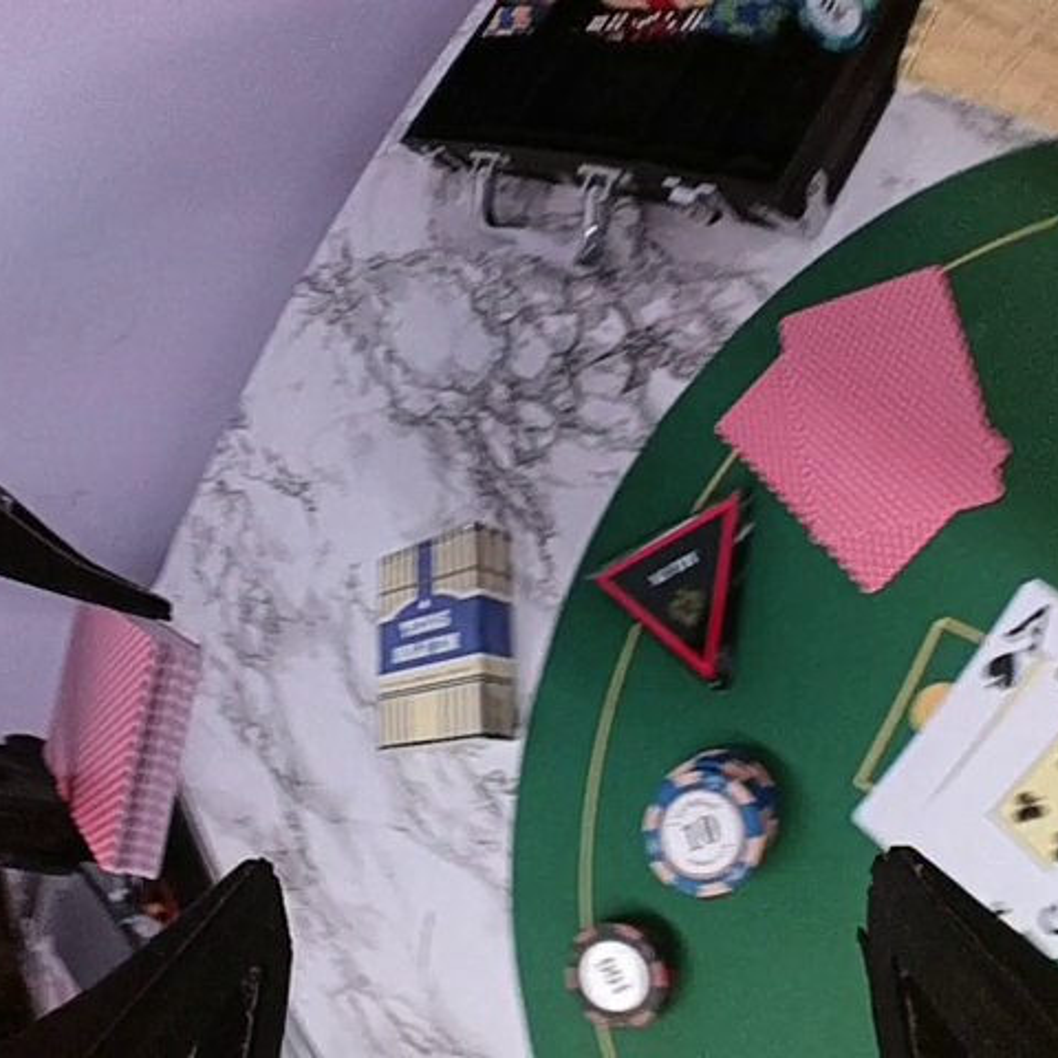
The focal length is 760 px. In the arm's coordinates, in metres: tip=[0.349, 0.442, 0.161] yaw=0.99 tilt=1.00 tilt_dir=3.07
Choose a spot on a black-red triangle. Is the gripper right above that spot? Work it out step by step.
Black-red triangle: at (671, 583)
Spot straight below the gripper: (870, 834)
Gap right in the picture ≈ -0.059 m
Gap up in the picture ≈ 0.088 m
Picture right, in the arm's axes = (cos(yaw), sin(yaw)) = (cos(0.99), sin(0.99)) = (0.549, 0.836)
Picture up, in the arm's axes = (-sin(yaw), cos(yaw)) = (-0.836, 0.549)
Move = gap right × picture right + gap up × picture up = -0.059 × (0.549, 0.836) + 0.088 × (-0.836, 0.549) = (-0.106, -0.001) m
New position = tip + move = (0.349, 0.442) + (-0.106, -0.001) = (0.243, 0.441) m
Length of the move = √((-0.106)² + (-0.001)²) = 0.106 m
Lined up (within 0.02 m)? 0.106 ≥ 0.02, so no
